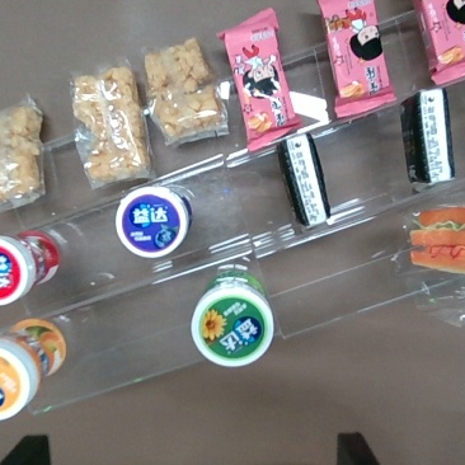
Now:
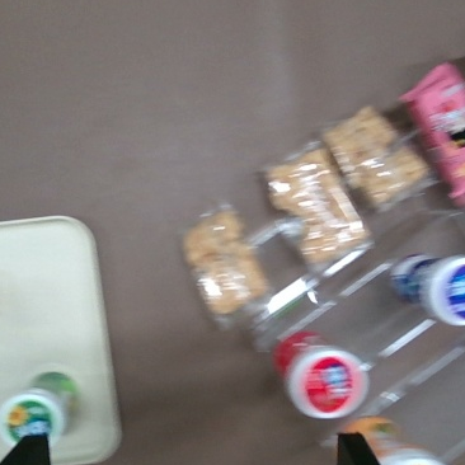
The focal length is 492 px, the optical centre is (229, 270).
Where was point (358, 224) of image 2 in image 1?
[140, 150]
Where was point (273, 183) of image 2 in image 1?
[75, 91]
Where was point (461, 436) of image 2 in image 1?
[221, 397]
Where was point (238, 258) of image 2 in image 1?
[15, 152]
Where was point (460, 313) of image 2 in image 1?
[138, 242]
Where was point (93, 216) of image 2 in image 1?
out of view
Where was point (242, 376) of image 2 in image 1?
hidden
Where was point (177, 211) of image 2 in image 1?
out of view
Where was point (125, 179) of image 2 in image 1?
out of view
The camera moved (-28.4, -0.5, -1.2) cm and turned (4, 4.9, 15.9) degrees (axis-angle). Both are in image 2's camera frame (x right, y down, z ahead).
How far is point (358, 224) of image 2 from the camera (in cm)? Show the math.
In image 1: (140, 150)
Lens distortion: small
With the camera's turn undone = (140, 150) rotated by (-4, -4.9, -15.9) degrees = (72, 218)
Parallax in x = 72 − 358 = -286 px
Pixels from centre = 72 − 229 = -157 px
Depth = (focal length × move right − pixels from centre × move ahead) ÷ parallax = (492 × (-28.4) − (-157) × (-1.2)) ÷ (-286) = (-13972.8 − 188.4) ÷ (-286) = -14161.2 ÷ (-286) = 49.5 cm
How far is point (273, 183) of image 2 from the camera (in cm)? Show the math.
In image 1: (75, 91)
Lens distortion: small
With the camera's turn undone = (75, 91) rotated by (-4, -4.9, -15.9) degrees = (-8, 178)
Parallax in x = -8 − 273 = -281 px
Pixels from centre = -8 − 229 = -237 px
Depth = (focal length × move right − pixels from centre × move ahead) ÷ parallax = (492 × (-28.4) − (-237) × (-1.2)) ÷ (-281) = (-13972.8 − 284.4) ÷ (-281) = -14257.2 ÷ (-281) = 50.7 cm
